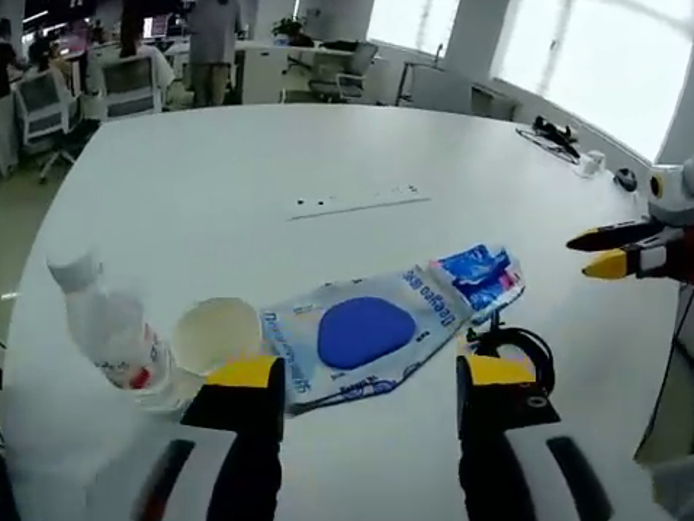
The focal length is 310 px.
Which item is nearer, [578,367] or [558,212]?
[578,367]

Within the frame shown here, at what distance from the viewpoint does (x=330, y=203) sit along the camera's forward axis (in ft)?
1.61

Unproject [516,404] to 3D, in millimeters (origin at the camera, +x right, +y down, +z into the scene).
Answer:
(49, 45, 75)

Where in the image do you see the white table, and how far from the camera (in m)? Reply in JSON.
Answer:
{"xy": [333, 169], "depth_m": 0.583}

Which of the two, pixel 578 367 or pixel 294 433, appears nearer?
pixel 294 433

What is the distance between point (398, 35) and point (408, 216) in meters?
3.90

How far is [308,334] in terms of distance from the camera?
29.5cm

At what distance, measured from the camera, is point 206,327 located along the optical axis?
0.686ft

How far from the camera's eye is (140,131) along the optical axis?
23.81 inches

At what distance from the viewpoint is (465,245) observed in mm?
464

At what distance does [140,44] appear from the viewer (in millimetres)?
1234

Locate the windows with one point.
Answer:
(580, 31)

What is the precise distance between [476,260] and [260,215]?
0.33 m

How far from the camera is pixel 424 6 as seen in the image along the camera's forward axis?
2.64 metres

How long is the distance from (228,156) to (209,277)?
32.8 centimetres

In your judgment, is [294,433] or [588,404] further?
[588,404]

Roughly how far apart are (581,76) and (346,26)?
3.84 metres

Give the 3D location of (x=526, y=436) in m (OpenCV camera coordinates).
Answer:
(0.044, 0.047, 0.060)

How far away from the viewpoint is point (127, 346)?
146mm
